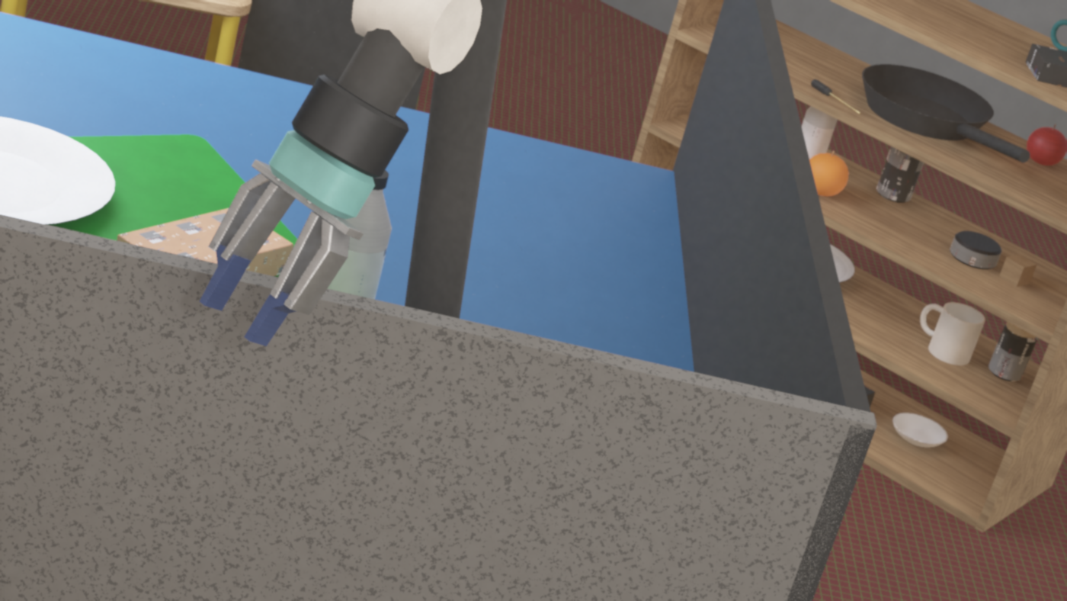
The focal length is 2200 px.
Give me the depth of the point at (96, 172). About 2.45 meters
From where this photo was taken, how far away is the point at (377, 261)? About 2.23 meters
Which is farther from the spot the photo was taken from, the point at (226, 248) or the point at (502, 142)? The point at (502, 142)
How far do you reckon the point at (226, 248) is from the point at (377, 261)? About 0.66 meters
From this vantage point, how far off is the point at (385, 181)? About 2.20 meters
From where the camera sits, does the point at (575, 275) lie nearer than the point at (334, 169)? Nope
